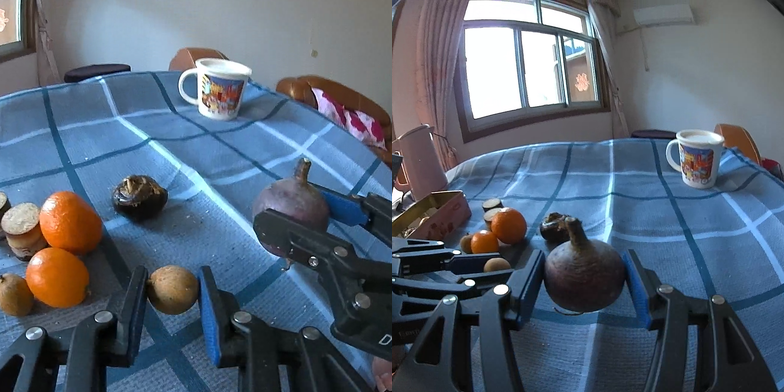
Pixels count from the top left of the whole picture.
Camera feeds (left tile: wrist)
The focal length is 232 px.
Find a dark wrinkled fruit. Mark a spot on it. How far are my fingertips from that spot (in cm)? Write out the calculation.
Where the fingertips would meet: at (168, 273), depth ≈ 13.1 cm
Dark wrinkled fruit: at (139, 196), depth ≈ 17.6 cm
Ahead = object depth - fingertip depth = 17.6 - 13.1 = 4.5 cm
Right of the fingertips ≈ -2.3 cm
Down from the fingertips ≈ -4.7 cm
Straight-line distance = sqrt(ahead^2 + right^2 + down^2) = sqrt(4.5^2 + (-2.3)^2 + (-4.7)^2) = 6.9 cm
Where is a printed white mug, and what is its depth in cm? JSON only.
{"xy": [218, 88], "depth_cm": 33.3}
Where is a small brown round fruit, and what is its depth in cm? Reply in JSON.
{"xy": [172, 290], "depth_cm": 10.2}
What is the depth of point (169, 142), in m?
0.28
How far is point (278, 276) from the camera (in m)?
0.15
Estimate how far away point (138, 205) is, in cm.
17.5
